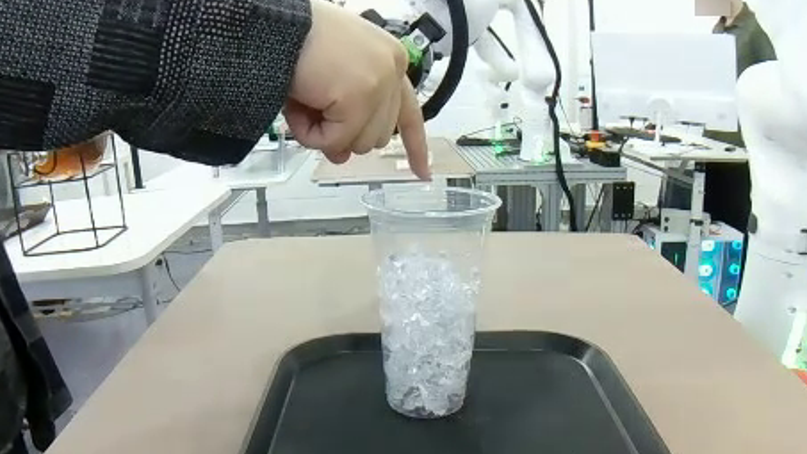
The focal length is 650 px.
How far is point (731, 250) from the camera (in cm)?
243.7
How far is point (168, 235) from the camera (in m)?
0.99
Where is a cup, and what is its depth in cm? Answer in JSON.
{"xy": [426, 227], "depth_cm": 37.9}
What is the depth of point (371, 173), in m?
2.26
